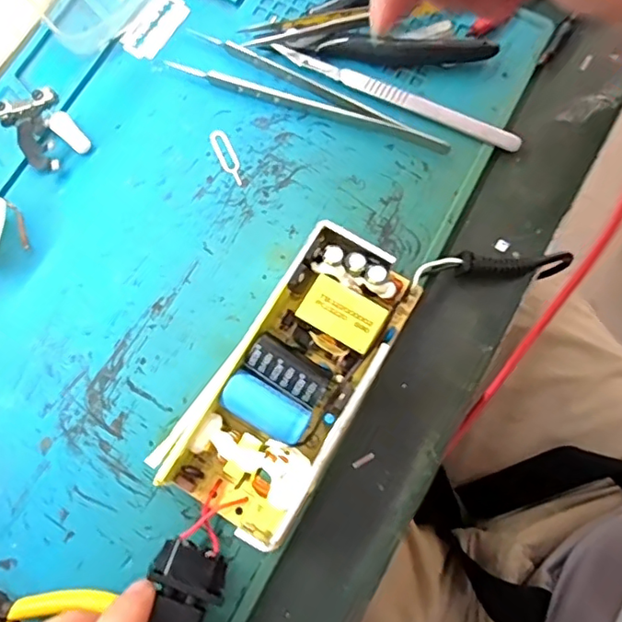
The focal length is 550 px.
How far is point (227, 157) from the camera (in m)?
0.28
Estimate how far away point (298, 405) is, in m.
0.23
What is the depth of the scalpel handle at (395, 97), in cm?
28.6
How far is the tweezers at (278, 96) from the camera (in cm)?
28.7
